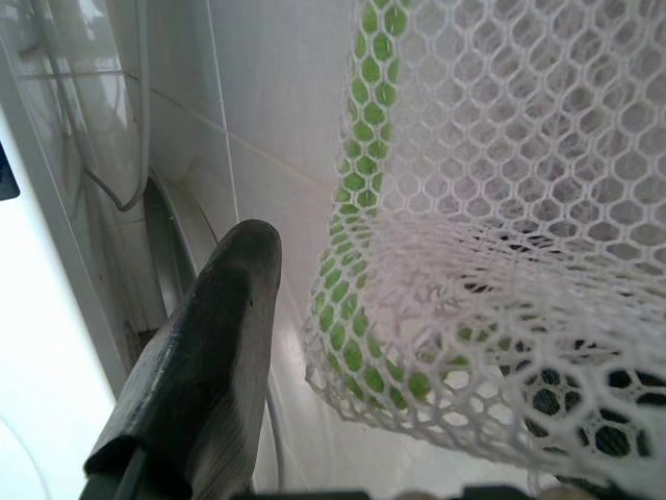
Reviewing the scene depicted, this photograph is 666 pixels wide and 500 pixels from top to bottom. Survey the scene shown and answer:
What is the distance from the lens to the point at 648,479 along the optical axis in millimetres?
68

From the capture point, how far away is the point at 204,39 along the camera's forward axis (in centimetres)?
32.1

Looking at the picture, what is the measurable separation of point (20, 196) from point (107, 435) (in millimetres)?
169

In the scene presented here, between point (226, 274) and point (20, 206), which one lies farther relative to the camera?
point (20, 206)

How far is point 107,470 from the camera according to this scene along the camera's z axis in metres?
0.057

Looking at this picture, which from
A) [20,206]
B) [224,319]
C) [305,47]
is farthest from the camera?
[305,47]

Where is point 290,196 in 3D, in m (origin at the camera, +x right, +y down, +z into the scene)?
(-0.026, -0.032, 0.283)

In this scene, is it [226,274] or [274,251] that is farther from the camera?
[274,251]

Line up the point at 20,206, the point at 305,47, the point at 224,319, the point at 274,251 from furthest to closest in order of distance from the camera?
1. the point at 305,47
2. the point at 20,206
3. the point at 274,251
4. the point at 224,319

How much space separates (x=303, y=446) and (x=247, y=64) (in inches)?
13.19

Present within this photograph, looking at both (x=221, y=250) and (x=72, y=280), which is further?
(x=72, y=280)

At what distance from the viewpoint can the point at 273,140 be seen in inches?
11.18

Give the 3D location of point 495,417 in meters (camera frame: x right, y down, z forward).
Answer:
(0.031, 0.033, 0.078)

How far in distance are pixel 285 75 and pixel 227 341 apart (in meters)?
0.220

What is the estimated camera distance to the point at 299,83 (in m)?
0.238

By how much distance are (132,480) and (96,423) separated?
0.802ft

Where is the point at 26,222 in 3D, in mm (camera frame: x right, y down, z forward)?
(-136, -10, 188)

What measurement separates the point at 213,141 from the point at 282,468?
346 mm

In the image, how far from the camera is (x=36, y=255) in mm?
197

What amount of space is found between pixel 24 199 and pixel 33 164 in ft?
0.053

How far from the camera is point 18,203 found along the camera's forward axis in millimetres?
183

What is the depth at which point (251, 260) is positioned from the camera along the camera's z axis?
82 millimetres

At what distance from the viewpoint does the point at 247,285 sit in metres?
0.073
